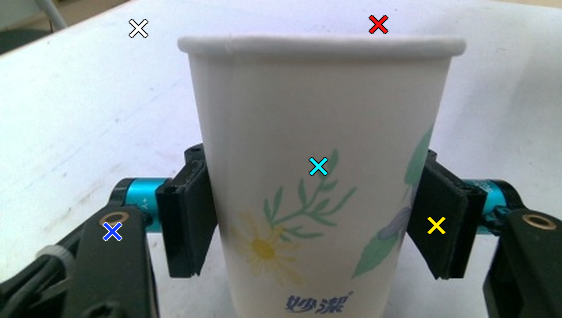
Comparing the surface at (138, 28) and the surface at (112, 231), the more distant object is the surface at (138, 28).
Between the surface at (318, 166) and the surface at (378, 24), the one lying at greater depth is the surface at (378, 24).
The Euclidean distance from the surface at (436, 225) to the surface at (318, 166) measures 44 millimetres.
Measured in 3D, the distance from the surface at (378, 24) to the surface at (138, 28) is 247 millimetres.
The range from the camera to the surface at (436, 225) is 80 millimetres.
